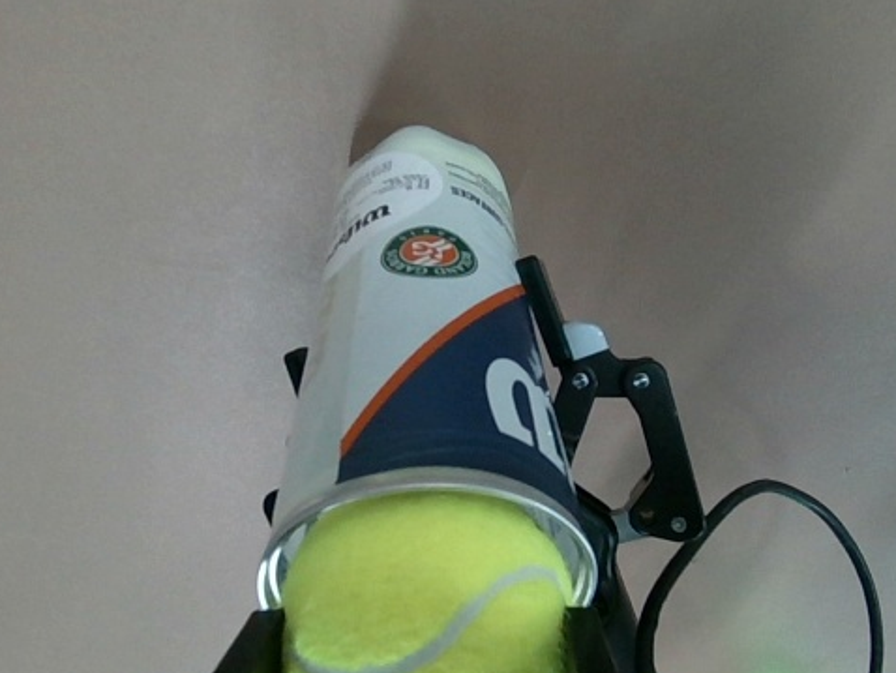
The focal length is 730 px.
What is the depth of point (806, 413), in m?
0.434
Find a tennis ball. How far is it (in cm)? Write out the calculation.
Location: (422, 597)
Edges: (285, 651), (561, 651)
Span in the image = 561 - 285 = 276 px
Physical span ≈ 5.3 cm
Depth = focal length · physical span / span in the image = 730 · 5.3 / 276 = 14.0 cm
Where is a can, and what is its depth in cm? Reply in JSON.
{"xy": [422, 388], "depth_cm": 16.8}
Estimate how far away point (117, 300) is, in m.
0.346
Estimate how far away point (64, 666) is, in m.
0.525
